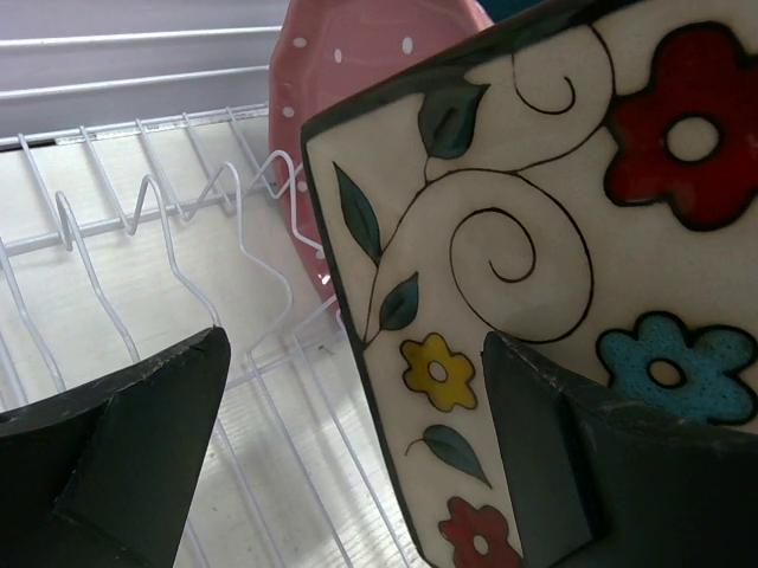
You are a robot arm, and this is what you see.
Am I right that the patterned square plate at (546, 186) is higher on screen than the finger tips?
Yes
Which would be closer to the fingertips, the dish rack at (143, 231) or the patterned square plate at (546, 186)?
The patterned square plate
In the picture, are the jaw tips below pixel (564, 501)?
No
